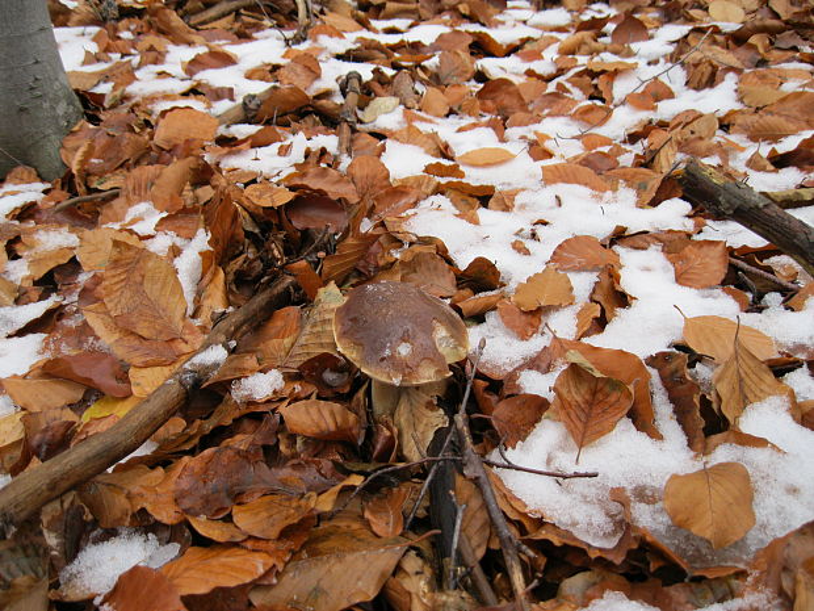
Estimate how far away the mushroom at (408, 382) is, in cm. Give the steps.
Edges: (407, 282), (407, 459)
Real size ≈ 12.3 cm
Size in the image = 459 - 282 = 177 px
Focal length ≈ 650 px
Distance = focal length × real size / size in the image = 650 × 12.3 / 177 = 45.2 cm
